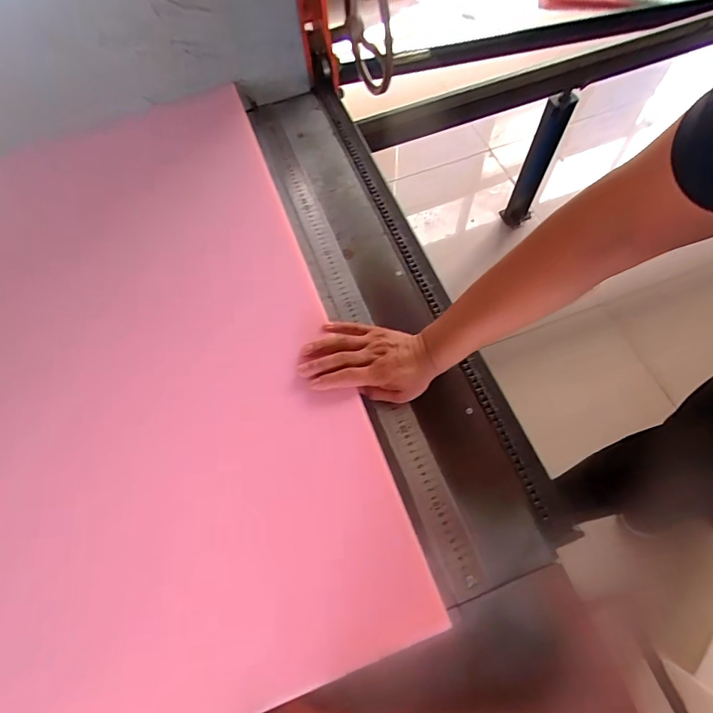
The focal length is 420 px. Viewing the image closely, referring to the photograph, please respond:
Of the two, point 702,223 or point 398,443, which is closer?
point 702,223

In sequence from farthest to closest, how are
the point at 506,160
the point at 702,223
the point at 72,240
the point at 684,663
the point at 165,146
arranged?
the point at 506,160
the point at 684,663
the point at 72,240
the point at 165,146
the point at 702,223

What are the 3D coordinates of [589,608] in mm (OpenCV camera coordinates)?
(601, 650, 1091)

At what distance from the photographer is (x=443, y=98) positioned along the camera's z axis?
3.364 ft

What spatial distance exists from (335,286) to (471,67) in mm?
890

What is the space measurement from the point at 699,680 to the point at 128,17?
1.68 meters

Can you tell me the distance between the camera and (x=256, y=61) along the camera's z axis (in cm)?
71.4

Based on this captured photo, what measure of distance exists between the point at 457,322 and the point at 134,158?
65.4 cm

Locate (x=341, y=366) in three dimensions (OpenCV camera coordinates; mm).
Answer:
(-18, 12, 510)

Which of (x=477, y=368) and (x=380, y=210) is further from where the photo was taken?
(x=380, y=210)

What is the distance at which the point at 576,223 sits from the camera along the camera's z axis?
397 millimetres

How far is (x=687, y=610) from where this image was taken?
1047 millimetres

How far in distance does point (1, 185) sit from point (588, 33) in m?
1.32

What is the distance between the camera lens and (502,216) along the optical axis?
5.128 feet

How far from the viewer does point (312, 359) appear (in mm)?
519

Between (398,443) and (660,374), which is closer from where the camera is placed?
(398,443)

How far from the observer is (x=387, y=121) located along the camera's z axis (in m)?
1.02

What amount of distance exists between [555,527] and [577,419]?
0.93 meters

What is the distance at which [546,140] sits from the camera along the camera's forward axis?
129.2cm

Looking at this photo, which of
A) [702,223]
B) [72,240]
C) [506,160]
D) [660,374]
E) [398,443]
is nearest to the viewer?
[702,223]

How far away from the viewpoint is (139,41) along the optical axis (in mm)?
638

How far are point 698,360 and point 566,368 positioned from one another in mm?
350

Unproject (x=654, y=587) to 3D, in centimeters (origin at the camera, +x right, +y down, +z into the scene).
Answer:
(76.3, 59.2, 108.5)
